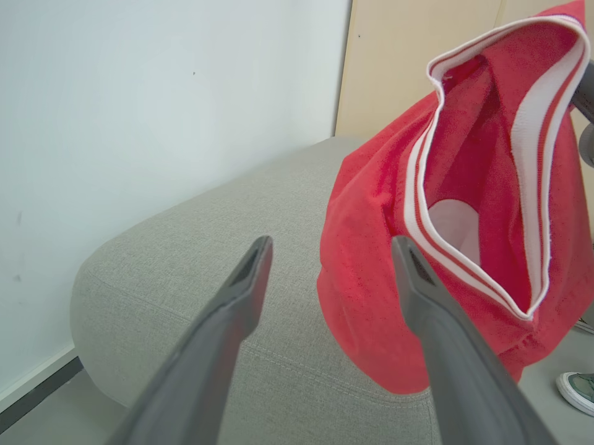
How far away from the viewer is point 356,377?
313mm

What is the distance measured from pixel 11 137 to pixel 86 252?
228 millimetres

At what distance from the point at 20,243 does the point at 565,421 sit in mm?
1116

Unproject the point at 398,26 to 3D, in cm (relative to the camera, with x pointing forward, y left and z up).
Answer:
(108.8, -37.5, 72.5)

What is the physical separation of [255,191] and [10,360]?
1.648 ft

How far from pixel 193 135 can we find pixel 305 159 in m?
0.279

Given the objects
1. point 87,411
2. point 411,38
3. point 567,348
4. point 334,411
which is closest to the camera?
point 334,411

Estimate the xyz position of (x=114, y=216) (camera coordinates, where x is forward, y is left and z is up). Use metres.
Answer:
(0.619, 0.354, 0.011)

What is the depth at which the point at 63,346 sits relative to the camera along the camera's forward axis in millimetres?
590

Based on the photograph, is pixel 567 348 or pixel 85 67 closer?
pixel 85 67

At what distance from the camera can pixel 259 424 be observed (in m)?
0.339

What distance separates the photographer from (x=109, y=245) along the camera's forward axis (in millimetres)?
464

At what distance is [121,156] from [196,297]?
1.192 feet

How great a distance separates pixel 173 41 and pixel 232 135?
0.906ft

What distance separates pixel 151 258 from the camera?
434 millimetres

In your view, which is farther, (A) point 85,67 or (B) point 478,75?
(A) point 85,67

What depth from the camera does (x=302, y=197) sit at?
611 millimetres

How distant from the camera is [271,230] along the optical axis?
50.0cm

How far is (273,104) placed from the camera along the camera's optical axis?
990mm

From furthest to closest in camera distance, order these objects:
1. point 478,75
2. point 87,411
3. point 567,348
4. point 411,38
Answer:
point 411,38 → point 567,348 → point 87,411 → point 478,75

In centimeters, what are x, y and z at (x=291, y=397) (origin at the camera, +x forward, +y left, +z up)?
(32.1, 0.6, -19.3)

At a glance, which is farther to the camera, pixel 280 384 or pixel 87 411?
pixel 87 411

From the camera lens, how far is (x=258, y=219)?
531 mm
